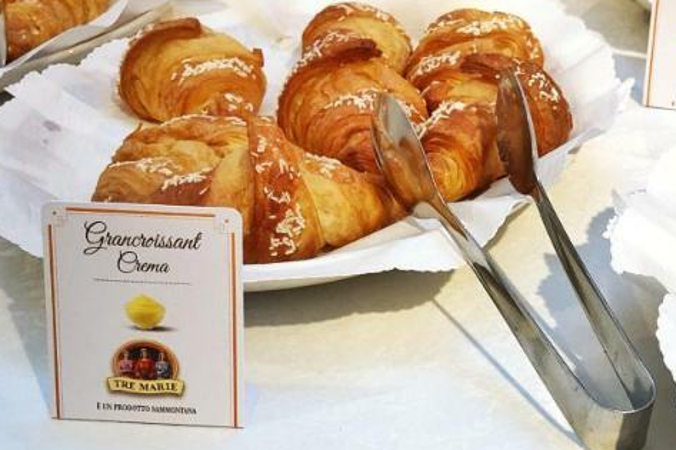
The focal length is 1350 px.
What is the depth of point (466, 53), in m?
1.045
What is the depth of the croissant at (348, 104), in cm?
96.6
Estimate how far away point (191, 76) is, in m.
1.013
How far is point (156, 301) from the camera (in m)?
0.723
